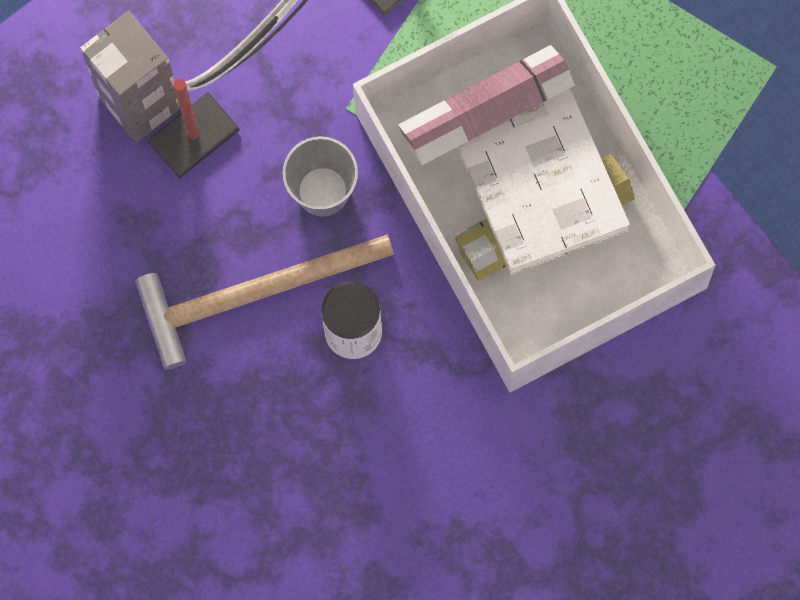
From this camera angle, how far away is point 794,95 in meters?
4.628

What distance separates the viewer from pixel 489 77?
3.718 metres

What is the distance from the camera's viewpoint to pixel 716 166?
4.607m

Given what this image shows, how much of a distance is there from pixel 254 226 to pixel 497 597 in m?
0.518

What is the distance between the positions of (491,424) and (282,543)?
0.906ft

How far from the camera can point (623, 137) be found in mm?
3750

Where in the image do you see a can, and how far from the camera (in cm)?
[352,320], 363.4 cm

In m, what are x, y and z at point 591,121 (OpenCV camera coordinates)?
(0.225, -0.209, 3.803)

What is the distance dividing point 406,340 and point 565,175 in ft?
0.878

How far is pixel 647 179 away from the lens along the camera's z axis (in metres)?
3.738

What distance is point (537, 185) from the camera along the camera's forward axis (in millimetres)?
3695

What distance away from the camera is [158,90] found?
12.128 feet

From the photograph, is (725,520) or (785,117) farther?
(785,117)

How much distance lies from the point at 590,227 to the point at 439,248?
0.173 metres

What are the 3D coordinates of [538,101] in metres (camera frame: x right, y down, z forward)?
(0.158, -0.226, 3.698)

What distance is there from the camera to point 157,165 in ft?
12.476

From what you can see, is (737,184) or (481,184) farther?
(737,184)
